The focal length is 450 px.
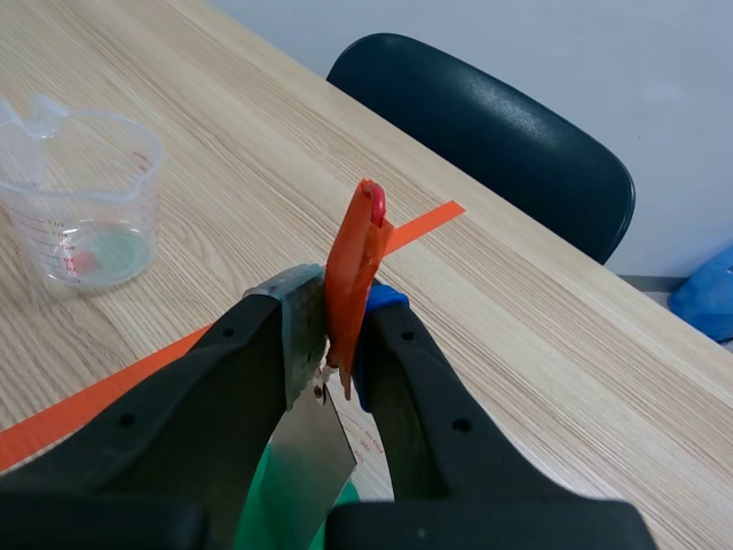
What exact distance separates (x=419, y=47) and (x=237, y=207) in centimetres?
36.3

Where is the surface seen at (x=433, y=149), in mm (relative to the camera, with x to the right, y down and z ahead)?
(77, -158, 578)

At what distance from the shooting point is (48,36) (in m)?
0.514

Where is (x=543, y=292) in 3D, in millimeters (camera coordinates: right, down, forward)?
(156, 19, 411)

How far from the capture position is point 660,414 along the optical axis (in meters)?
0.343

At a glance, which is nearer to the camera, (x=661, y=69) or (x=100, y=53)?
(x=100, y=53)

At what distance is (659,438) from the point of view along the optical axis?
12.84 inches

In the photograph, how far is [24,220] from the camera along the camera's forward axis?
0.239 metres

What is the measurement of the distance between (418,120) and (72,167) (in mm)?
407

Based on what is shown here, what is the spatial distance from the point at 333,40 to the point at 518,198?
53.7 cm

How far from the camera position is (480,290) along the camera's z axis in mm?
391

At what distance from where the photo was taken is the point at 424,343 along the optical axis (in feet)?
0.294

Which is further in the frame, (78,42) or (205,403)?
(78,42)

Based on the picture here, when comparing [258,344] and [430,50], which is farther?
[430,50]

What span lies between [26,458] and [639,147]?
1.396 metres

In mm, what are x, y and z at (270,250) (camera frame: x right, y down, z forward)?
(-83, -18, 363)

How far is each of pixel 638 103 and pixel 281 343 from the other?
1283 millimetres

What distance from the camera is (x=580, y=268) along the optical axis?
0.453 metres

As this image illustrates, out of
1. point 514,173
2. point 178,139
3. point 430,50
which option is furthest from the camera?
point 430,50

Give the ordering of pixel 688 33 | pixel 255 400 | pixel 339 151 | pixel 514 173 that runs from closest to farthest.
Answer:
pixel 255 400, pixel 339 151, pixel 514 173, pixel 688 33

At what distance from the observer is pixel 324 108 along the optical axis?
55.7cm

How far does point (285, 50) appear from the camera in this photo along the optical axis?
2.776 ft

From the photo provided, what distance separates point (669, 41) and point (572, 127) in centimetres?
72.2
